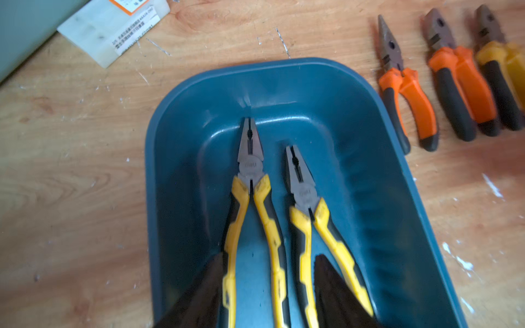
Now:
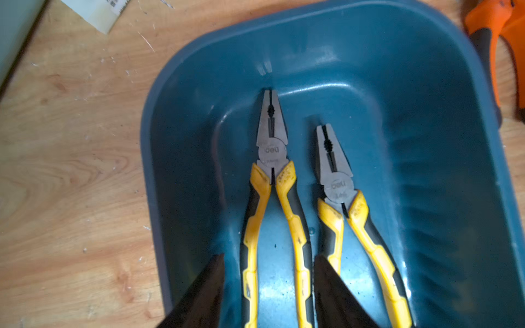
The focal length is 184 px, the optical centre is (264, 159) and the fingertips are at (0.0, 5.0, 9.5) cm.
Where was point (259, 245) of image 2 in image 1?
[238, 252]
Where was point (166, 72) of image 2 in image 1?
[169, 97]
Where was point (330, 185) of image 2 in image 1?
[299, 193]
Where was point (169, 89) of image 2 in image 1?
[170, 111]
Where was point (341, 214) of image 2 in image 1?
[308, 218]
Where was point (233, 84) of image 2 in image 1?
[220, 111]
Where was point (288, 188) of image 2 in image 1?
[264, 196]
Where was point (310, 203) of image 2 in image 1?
[283, 211]
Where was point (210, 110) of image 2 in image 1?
[199, 132]
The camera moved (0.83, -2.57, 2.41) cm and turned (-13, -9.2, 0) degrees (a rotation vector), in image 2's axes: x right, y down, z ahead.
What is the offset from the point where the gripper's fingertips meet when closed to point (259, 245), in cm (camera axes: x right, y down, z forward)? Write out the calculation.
Match in image 1: (238, 252)
Lens distortion: small
Without the rotation = (238, 252) rotated by (13, 9.2, 0) degrees = (269, 204)
Parallax in y = 204 - 245 = -41 px
Pixels from centre = 204 - 159 = 45 px
Depth = (focal length * move down - pixels from centre * move ahead) / parallax = (184 * (-2.57) - 45 * 2.41) / (-41) = (-472.88 - 108.45) / (-41) = -581.33 / (-41) = 14.2 cm
Right of the camera: about -0.4 cm
Down from the camera: about 6.2 cm
From the fingertips = (right, down, depth) - fingertips = (-0.4, 6.2, 14.2) - (0.0, 5.0, 9.5) = (-0.4, 1.2, 4.7) cm
Would closing now pinch that exact spot? no
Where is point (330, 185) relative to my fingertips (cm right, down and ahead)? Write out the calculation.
Match in image 1: (299, 193)
Lens distortion: small
Without the rotation = (299, 193) rotated by (13, 9.2, 0) degrees = (330, 151)
Parallax in y = 151 - 185 = -34 px
Pixels from centre = 151 - 159 = -8 px
Depth = (focal length * move down - pixels from centre * move ahead) / parallax = (184 * (-2.57) - (-8) * 2.41) / (-34) = (-472.88 - (-19.28)) / (-34) = -453.6 / (-34) = 13.3 cm
Right of the camera = (x - centre x) * depth / focal length = (330 - 264) * 13.3 / 184 = 4.8 cm
Down from the camera = (y - centre y) * depth / focal length = (185 - 159) * 13.3 / 184 = 1.9 cm
From the fingertips = (right, down, depth) - fingertips = (4.8, 1.9, 13.3) - (0.0, 5.0, 9.5) = (4.8, -3.1, 3.8) cm
Would closing now pinch that exact spot? no
